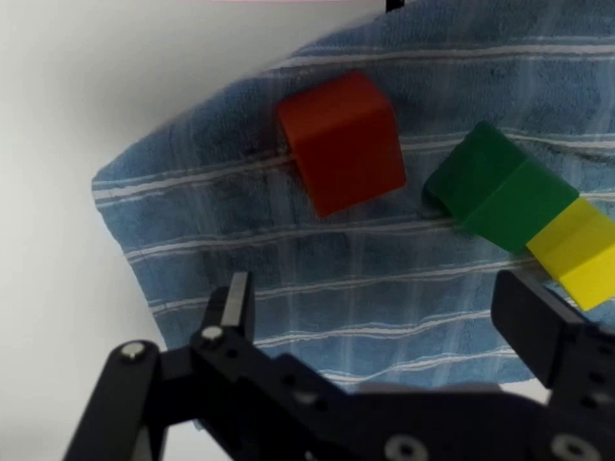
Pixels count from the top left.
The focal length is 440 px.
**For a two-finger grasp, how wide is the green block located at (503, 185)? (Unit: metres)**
My estimate is 0.069 m.

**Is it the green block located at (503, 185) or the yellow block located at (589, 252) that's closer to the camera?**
Pretty sure it's the green block.

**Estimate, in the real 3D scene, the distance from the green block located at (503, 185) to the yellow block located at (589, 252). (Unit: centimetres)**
Looks like 10.3 cm.

